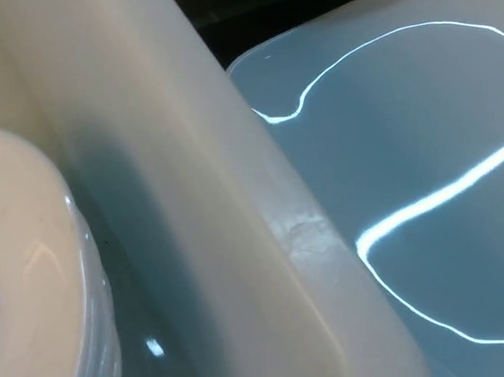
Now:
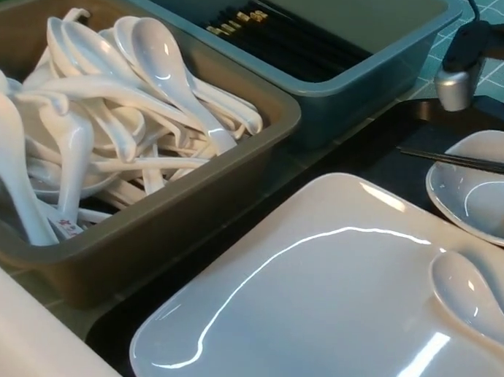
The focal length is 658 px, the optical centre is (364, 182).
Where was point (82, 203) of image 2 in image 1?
out of view
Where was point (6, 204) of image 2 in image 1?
out of view
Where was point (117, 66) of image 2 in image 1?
out of view
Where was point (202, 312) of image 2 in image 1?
[306, 66]
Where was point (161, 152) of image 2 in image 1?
out of view
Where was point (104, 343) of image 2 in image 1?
hidden
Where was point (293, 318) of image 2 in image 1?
[406, 106]
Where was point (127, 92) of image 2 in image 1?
out of view
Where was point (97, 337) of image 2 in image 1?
hidden
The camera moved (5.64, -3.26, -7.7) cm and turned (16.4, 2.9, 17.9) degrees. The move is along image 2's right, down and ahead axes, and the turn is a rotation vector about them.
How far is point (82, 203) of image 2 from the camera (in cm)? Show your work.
Same point in image 1: out of view, so can't triangulate
Depth by eye ≈ 48.7 cm
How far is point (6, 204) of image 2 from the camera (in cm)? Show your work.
Same point in image 1: out of view, so can't triangulate
Depth by eye ≈ 44.4 cm
